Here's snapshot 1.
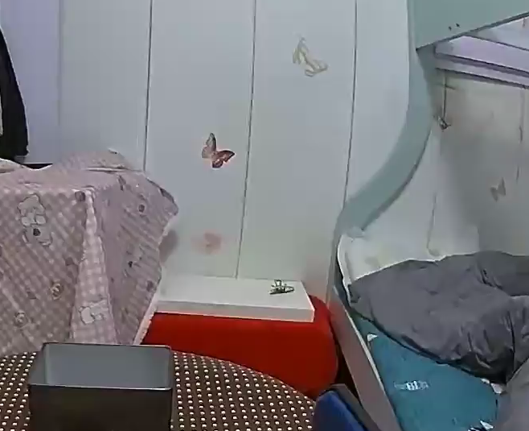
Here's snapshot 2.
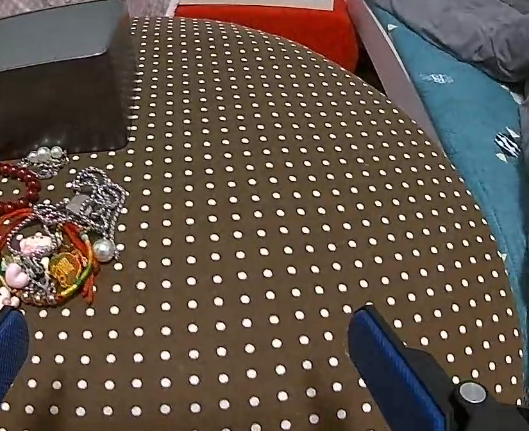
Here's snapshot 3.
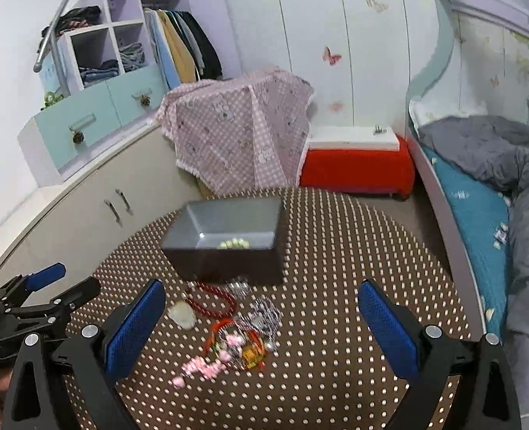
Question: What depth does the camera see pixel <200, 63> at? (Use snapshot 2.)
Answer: 0.30 meters

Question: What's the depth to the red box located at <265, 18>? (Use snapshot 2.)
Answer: 1.24 meters

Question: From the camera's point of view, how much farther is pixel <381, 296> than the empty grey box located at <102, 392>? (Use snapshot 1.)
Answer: 1.13 meters

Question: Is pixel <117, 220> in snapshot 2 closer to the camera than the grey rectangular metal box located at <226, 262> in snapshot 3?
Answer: Yes

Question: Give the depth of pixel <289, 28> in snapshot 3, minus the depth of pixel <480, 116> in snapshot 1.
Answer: -0.71 meters

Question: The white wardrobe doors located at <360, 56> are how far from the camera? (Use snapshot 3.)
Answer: 1.18 meters

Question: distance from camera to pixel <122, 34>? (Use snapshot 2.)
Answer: 0.22 meters

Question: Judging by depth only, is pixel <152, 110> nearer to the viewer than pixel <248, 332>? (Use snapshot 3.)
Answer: No

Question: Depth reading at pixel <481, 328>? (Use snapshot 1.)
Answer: 1.22 meters

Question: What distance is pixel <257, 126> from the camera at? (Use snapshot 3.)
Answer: 0.91 meters

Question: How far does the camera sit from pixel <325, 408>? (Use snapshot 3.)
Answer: 0.16 meters

